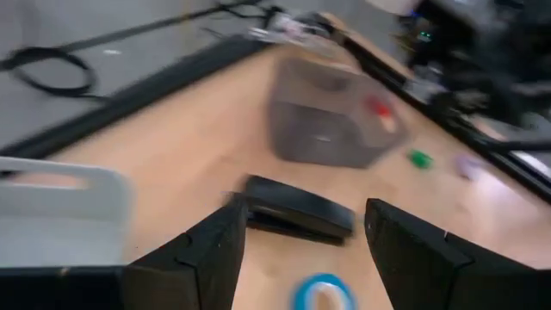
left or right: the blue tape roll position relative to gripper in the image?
Right
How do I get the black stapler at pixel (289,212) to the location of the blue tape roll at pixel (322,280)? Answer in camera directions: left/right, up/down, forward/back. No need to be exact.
Right: 3 cm, down: 7 cm, back: 1 cm
